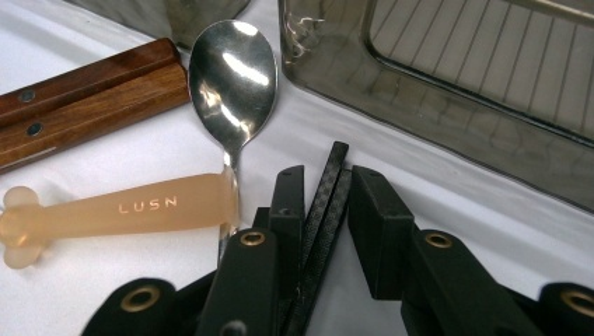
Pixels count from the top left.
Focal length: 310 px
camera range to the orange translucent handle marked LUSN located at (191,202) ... 3.8 in.
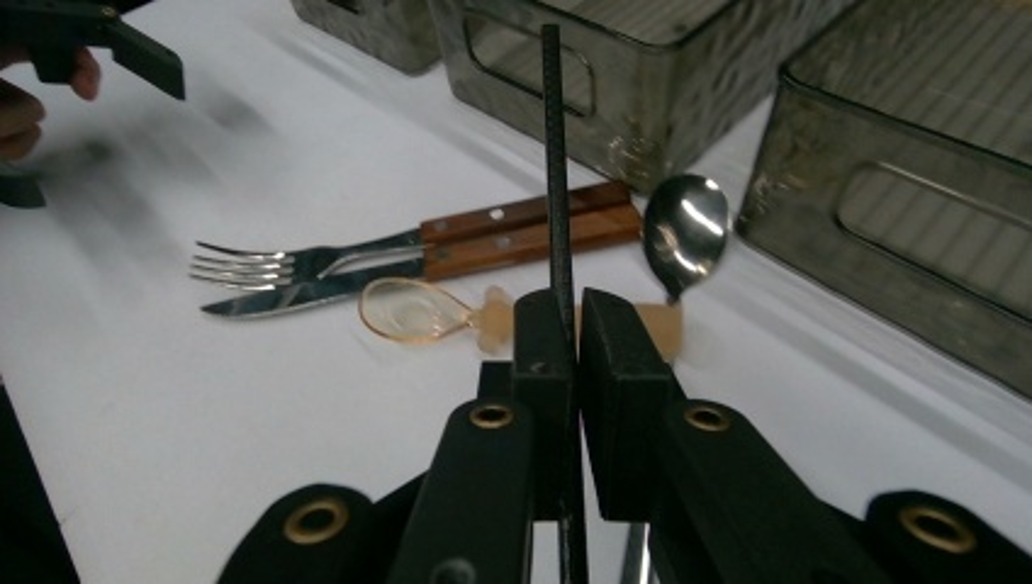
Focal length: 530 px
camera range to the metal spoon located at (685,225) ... 8.5 in.
